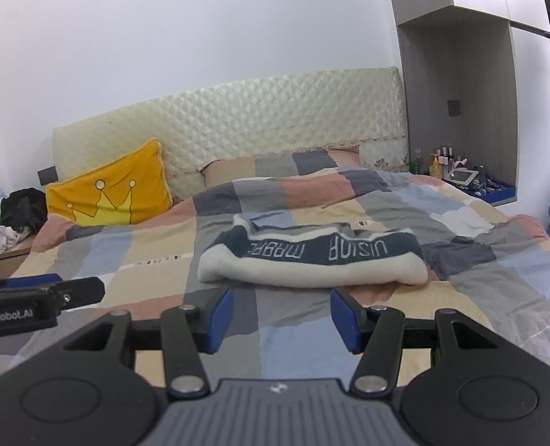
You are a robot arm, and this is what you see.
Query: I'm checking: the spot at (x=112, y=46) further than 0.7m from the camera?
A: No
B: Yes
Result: B
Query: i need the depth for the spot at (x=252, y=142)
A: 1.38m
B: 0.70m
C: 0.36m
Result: A
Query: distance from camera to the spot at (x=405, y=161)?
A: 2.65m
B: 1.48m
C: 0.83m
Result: B
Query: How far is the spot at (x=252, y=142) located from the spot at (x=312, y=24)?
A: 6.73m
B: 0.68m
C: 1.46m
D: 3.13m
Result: B
